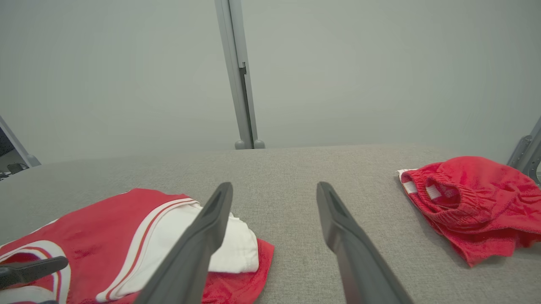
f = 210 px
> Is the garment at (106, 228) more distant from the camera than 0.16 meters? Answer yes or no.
yes
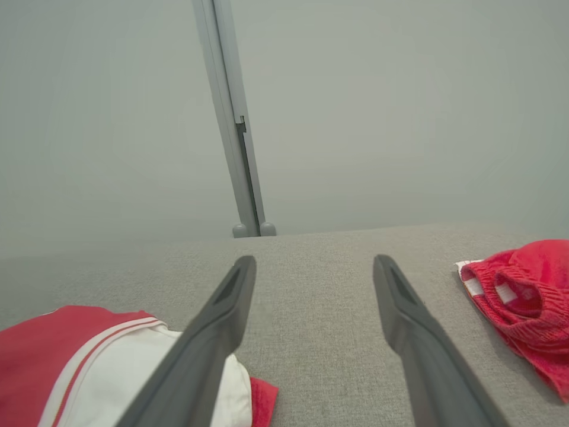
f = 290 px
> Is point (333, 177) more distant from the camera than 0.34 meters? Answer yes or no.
yes
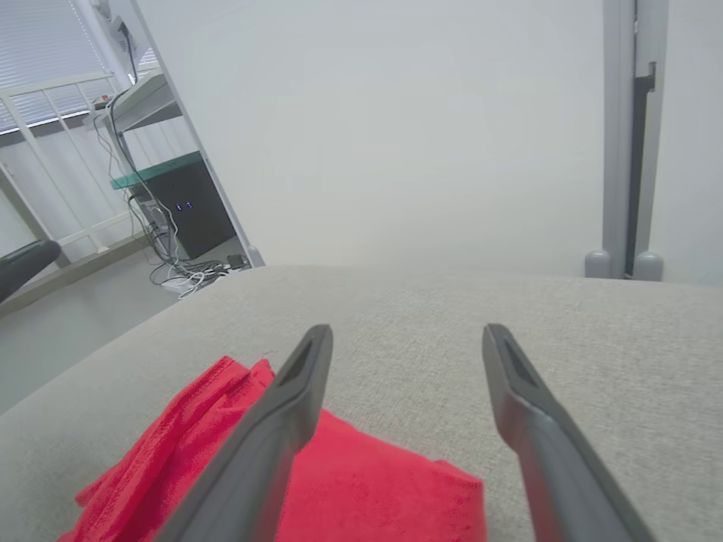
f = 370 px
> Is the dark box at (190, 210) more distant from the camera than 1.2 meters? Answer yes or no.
yes
